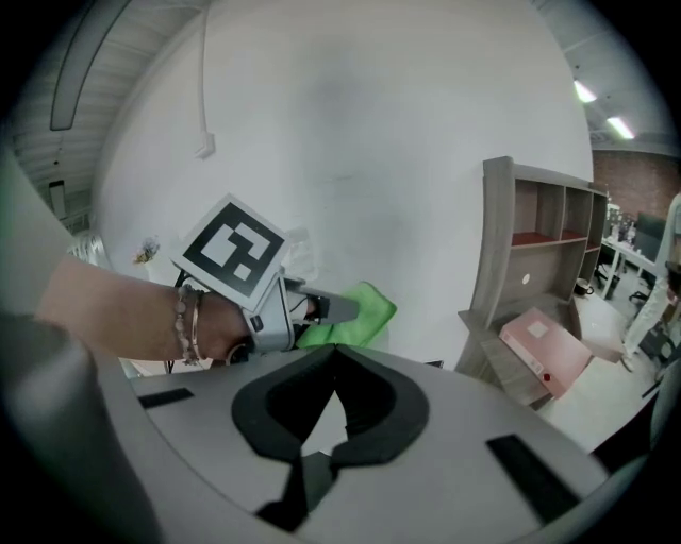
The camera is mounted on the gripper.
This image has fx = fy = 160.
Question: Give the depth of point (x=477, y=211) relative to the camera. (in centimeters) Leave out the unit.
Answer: 44.8

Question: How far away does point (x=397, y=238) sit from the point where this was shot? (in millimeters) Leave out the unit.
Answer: 533

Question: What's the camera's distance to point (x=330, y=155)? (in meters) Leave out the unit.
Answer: 0.458

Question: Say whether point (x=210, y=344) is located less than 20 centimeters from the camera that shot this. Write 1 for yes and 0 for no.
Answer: 1

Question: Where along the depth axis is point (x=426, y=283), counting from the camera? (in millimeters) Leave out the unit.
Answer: 580

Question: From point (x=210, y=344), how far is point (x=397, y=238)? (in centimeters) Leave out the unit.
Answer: 55.5

